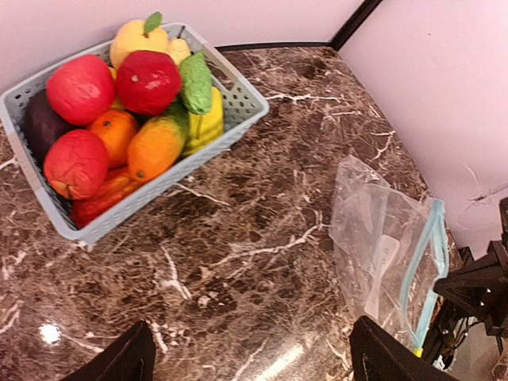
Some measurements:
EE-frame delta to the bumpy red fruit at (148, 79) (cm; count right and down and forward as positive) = (-9.8, -9.0, +19.7)
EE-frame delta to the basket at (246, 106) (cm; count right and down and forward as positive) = (-0.5, -4.6, +32.4)
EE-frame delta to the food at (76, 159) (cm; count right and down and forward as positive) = (-15.6, -2.8, +14.1)
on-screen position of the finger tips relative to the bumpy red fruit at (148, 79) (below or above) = below
